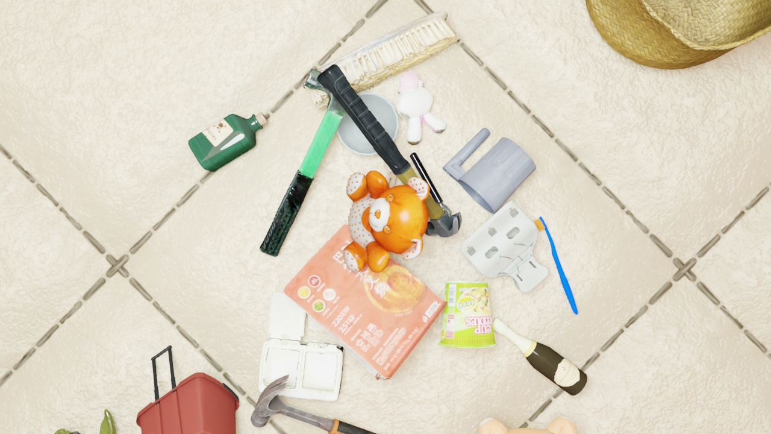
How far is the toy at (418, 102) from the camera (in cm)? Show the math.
Edges: (408, 70), (438, 133)
Real size ≈ 11.9 cm
Size in pixels = √((438 − 408)² + (133 − 70)²) = 70 px
Focal length ≈ 550 px
Distance = focal length × real size / size in pixels = 550 × 11.9 / 70 = 93.5 cm
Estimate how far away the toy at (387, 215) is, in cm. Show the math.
Edges: (374, 170), (374, 272)
Real size ≈ 15.8 cm
Size in pixels = 272 − 170 = 102 px
Distance = focal length × real size / size in pixels = 550 × 15.8 / 102 = 85.2 cm
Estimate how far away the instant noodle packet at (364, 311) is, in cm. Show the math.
Edges: (315, 253), (416, 344)
Real size ≈ 22.4 cm
Size in pixels = √((416 − 315)² + (344 − 253)²) = 136 px
Distance = focal length × real size / size in pixels = 550 × 22.4 / 136 = 90.6 cm
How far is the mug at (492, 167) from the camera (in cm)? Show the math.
Edges: (515, 143), (467, 192)
Real size ≈ 11.8 cm
Size in pixels = √((515 − 467)² + (192 − 143)²) = 69 px
Distance = focal length × real size / size in pixels = 550 × 11.8 / 69 = 94.1 cm
